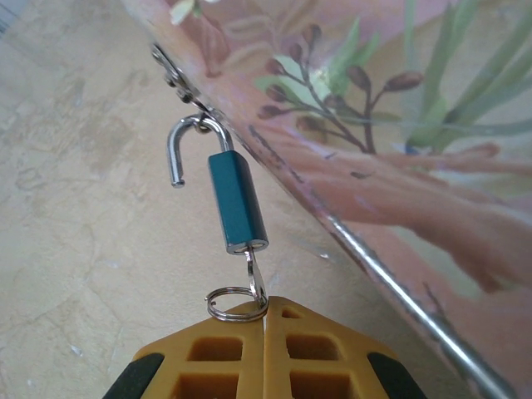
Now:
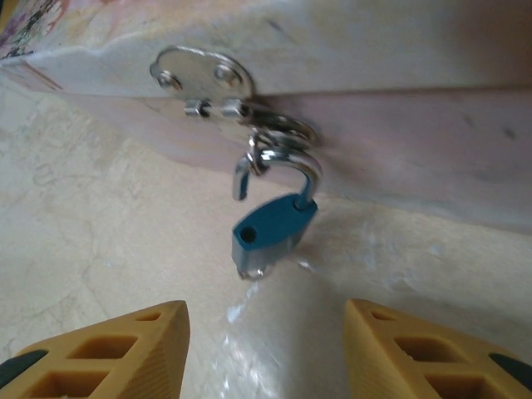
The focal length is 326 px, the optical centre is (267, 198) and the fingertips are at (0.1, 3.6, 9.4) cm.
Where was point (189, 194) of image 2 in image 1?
[201, 195]
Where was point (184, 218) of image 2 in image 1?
[197, 218]
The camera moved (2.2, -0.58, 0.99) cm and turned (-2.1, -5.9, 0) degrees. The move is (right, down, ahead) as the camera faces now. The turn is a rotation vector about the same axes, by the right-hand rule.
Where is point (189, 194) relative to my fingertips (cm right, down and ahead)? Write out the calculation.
In image 1: (201, 195)
Lens distortion: small
Corrected for the turn = (201, 195) rotated by (2.1, 5.9, 0) degrees = (235, 183)
Disparity in x = 235 - 189 = 46 px
Pixels from centre = 235 - 267 = -32 px
Depth = (focal length * move right - pixels from centre * move ahead) / disparity = (326 * 2.2 - (-32) * 0.99) / 46 = (717.2 - (-31.68)) / 46 = 748.88 / 46 = 16.3 cm
Right of the camera = (x - centre x) * depth / focal length = (189 - 267) * 16.3 / 326 = -3.9 cm
Down from the camera = (y - centre y) * depth / focal length = (194 - 198) * 16.3 / 326 = -0.2 cm
From the fingertips = (right, down, depth) - fingertips = (-3.9, -0.2, 16.3) - (0.1, 3.6, 9.4) = (-4.0, -3.8, 6.9) cm
Would closing now pinch that exact spot? no
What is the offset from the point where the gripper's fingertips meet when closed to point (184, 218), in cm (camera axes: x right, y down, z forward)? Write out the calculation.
In image 1: (197, 218)
Lens distortion: small
Corrected for the turn = (197, 218) rotated by (2.1, 5.9, 0) degrees = (232, 206)
Disparity in x = 232 - 184 = 48 px
Pixels from centre = 232 - 267 = -35 px
Depth = (focal length * move right - pixels from centre * move ahead) / disparity = (326 * 2.2 - (-35) * 0.99) / 48 = (717.2 - (-34.65)) / 48 = 751.85 / 48 = 15.7 cm
Right of the camera = (x - centre x) * depth / focal length = (184 - 267) * 15.7 / 326 = -4.0 cm
Down from the camera = (y - centre y) * depth / focal length = (218 - 198) * 15.7 / 326 = 1.0 cm
From the fingertips = (right, down, depth) - fingertips = (-4.0, 1.0, 15.7) - (0.1, 3.6, 9.4) = (-4.1, -2.6, 6.3) cm
Would closing now pinch that exact spot? no
